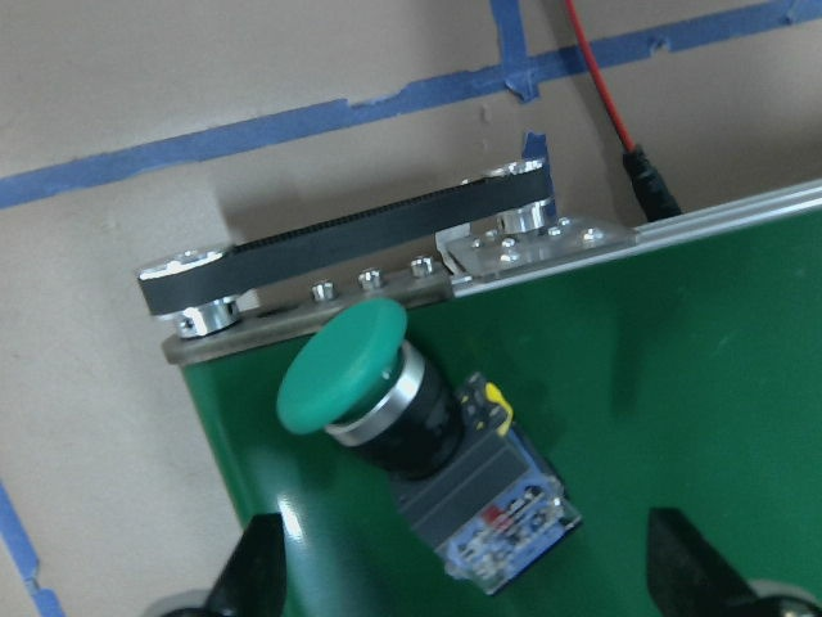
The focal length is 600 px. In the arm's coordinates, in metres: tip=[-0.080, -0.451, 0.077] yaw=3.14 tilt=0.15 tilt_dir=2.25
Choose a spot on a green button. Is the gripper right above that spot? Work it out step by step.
Green button: pixel (347, 366)
Going straight down, the gripper lands at: (460, 524)
Gap right in the image ≈ -0.028 m
Gap up in the image ≈ 0.049 m
Image right, in the arm's axes = (cos(yaw), sin(yaw)) = (cos(3.14), sin(3.14)) = (-1.000, 0.002)
Image up, in the arm's axes = (-sin(yaw), cos(yaw)) = (-0.002, -1.000)
Move = gap right × image right + gap up × image up = -0.028 × (-1.000, 0.002) + 0.049 × (-0.002, -1.000) = (0.028, -0.049) m
Goal = tip + move = (-0.080, -0.451) + (0.028, -0.049) = (-0.052, -0.500) m
Length of the move = √(0.028² + (-0.049)²) = 0.056 m
Lined up (within 0.02 m)? 0.056 ≥ 0.02, so no
